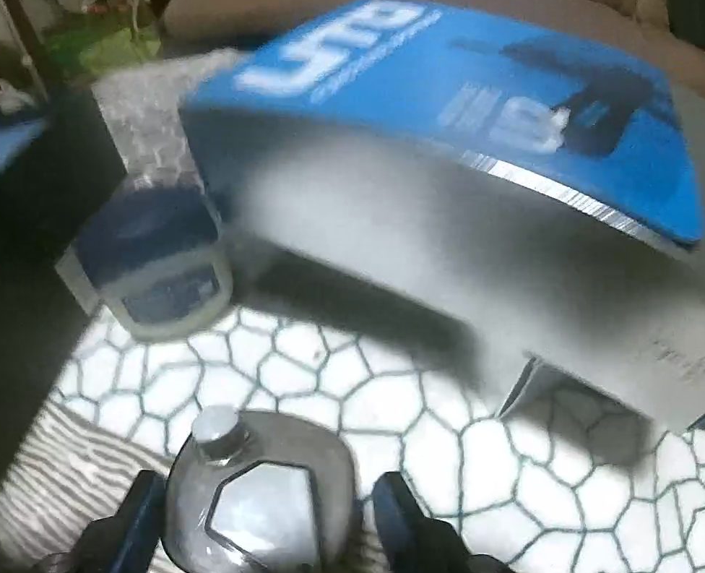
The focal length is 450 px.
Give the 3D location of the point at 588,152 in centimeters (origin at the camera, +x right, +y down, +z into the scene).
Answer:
(7.1, -4.2, 11.6)

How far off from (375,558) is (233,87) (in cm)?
19.4

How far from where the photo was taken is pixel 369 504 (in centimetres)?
17.1

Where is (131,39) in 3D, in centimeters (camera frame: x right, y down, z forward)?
(-63.4, -81.4, 112.1)

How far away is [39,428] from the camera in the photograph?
19.2 centimetres

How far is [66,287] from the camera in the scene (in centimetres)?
21.5

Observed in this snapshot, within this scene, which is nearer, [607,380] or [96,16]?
[607,380]

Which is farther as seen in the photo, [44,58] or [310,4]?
[44,58]

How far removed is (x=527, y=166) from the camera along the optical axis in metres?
0.113

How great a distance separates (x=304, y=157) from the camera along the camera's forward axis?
0.148m

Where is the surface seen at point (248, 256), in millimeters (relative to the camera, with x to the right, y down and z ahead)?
(-64, -19, 272)

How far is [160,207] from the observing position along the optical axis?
19.3 cm

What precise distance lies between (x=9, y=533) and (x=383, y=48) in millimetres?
295

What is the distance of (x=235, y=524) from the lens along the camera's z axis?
3.62 inches

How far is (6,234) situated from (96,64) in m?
1.391

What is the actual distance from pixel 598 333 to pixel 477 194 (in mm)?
58

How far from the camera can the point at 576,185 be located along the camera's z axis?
10.7 cm

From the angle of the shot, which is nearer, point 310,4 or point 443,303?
point 443,303

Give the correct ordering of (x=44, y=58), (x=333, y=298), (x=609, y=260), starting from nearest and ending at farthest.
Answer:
(x=609, y=260)
(x=333, y=298)
(x=44, y=58)

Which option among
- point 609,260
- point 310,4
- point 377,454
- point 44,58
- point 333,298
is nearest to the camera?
point 609,260

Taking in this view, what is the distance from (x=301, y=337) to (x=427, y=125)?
13.7cm

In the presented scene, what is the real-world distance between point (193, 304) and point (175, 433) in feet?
0.217

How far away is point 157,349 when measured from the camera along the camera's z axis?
227 millimetres
